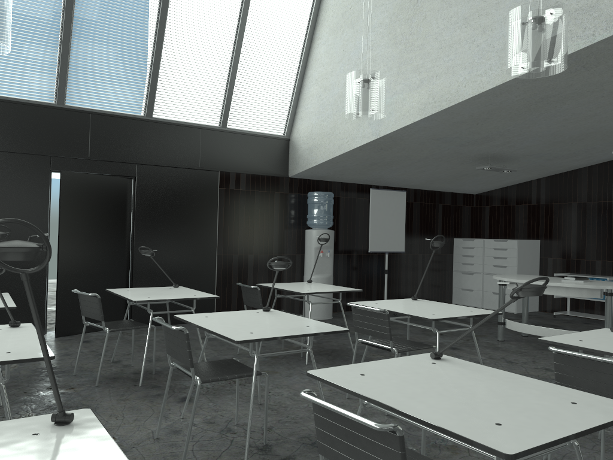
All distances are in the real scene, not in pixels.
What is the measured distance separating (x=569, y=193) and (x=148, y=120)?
6346mm

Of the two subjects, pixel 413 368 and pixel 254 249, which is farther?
pixel 254 249

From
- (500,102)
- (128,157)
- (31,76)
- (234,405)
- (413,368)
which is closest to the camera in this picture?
(413,368)

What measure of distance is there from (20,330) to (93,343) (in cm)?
294

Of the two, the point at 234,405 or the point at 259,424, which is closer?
the point at 259,424

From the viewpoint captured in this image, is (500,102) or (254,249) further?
(254,249)

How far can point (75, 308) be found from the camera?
5.88 metres

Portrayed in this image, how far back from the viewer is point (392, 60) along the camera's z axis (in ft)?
19.3

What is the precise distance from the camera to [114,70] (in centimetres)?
615

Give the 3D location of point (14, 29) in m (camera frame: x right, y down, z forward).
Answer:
(-3.04, -2.09, 5.53)

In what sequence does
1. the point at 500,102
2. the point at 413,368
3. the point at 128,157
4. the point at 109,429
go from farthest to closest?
the point at 128,157
the point at 500,102
the point at 109,429
the point at 413,368

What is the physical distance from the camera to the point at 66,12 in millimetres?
5680

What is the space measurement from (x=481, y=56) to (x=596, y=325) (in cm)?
455

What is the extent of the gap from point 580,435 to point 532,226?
7941 millimetres

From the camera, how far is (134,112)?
643 centimetres

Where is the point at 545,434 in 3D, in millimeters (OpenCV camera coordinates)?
(648, 554, 1438)

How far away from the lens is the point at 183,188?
265 inches

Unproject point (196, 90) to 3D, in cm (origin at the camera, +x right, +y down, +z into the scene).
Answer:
(-140, -177, 672)

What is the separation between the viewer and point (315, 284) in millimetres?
5540

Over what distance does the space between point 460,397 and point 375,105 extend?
3.28 m

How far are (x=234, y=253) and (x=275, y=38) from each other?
9.51 feet

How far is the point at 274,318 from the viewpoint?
3283 mm

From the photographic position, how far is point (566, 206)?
27.3 ft
